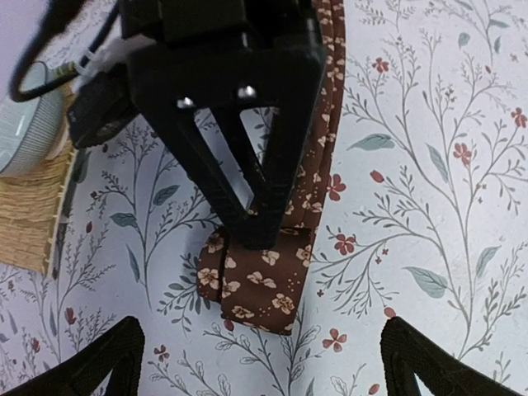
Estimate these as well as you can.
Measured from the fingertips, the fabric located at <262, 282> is 3.5 cm away.
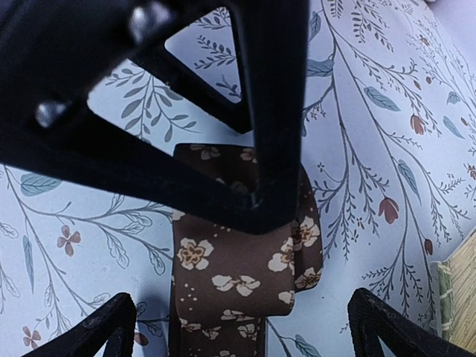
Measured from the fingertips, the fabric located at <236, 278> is 3.1 cm away.
